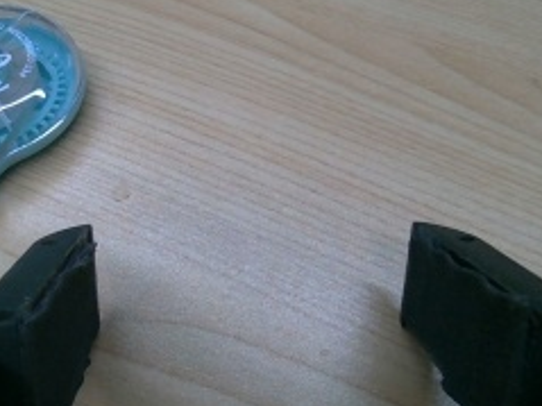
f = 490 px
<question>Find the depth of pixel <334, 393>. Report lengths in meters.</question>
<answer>About 0.100 meters</answer>
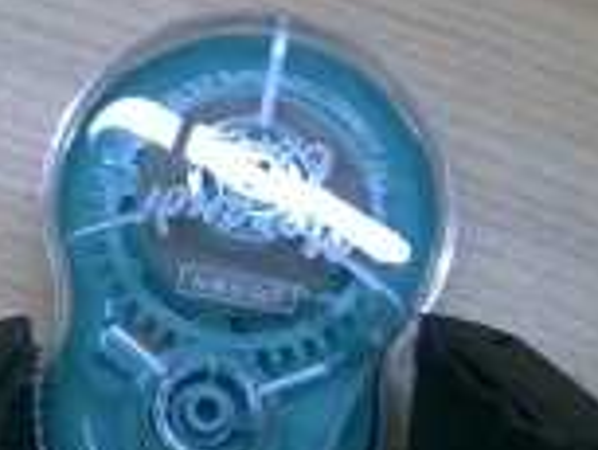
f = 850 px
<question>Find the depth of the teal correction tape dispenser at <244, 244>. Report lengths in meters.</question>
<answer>About 0.093 meters</answer>
